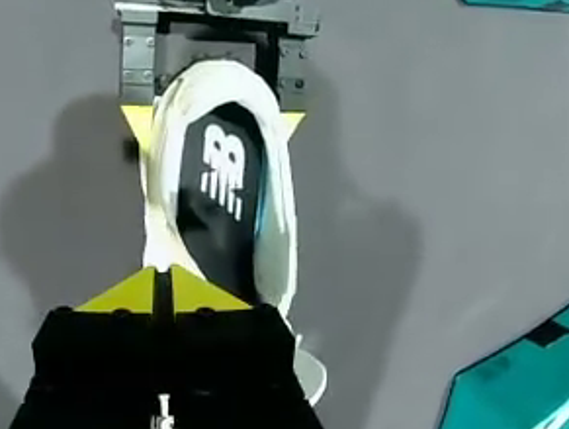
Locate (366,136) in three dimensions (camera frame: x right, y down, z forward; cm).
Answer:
(7.1, -6.2, 34.3)

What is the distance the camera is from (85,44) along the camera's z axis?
0.260 metres

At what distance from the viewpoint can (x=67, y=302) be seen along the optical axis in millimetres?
296

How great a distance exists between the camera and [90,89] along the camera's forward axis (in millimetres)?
269

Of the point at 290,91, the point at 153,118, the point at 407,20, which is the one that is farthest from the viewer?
the point at 407,20

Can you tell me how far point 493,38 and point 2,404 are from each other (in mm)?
600

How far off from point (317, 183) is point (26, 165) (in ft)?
0.751

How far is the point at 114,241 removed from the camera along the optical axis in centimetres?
29.7

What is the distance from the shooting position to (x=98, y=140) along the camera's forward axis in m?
0.278

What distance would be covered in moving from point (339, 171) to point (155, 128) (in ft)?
0.554

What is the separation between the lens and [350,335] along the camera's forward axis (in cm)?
37.9

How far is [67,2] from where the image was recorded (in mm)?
249

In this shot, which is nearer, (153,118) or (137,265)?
(153,118)

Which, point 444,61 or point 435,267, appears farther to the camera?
point 435,267

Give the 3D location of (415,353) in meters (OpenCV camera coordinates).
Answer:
(0.145, 0.150, 0.411)

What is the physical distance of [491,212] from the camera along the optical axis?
0.407 m

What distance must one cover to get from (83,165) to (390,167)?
0.252 metres

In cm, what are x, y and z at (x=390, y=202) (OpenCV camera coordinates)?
(9.4, -0.7, 36.2)

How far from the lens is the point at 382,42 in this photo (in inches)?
13.09

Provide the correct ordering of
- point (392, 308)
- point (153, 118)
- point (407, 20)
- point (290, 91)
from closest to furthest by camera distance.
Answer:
point (153, 118), point (290, 91), point (407, 20), point (392, 308)

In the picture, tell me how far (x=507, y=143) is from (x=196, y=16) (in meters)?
0.345

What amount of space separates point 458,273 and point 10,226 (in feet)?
1.365

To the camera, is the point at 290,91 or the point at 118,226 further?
the point at 118,226
